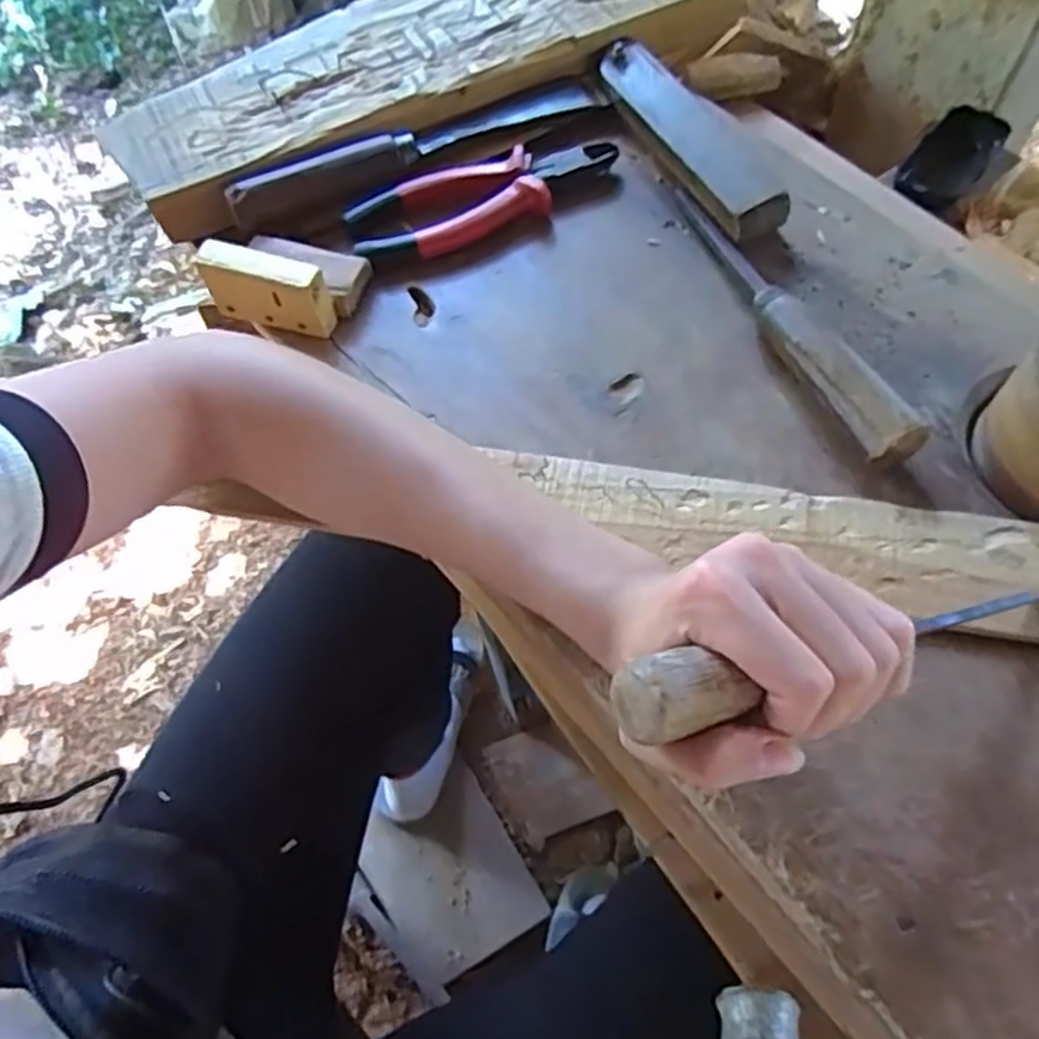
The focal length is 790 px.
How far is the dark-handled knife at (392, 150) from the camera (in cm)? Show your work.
Edges: (231, 212), (598, 90)
Real size parallel to the image plane: about 26.6 cm
Size in the image = sqrt((598 - 231)^2 + (212 - 90)^2) = 387 px
Distance = focal length * real size / size in the image = 790 * 26.6 / 387 = 54.3 cm
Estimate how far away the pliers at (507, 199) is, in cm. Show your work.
Edges: (353, 242), (619, 153)
Real size parallel to the image plane: about 18.7 cm
Size in the image = sqrt((619 - 353)^2 + (242 - 153)^2) = 280 px
Distance = focal length * real size / size in the image = 790 * 18.7 / 280 = 52.8 cm
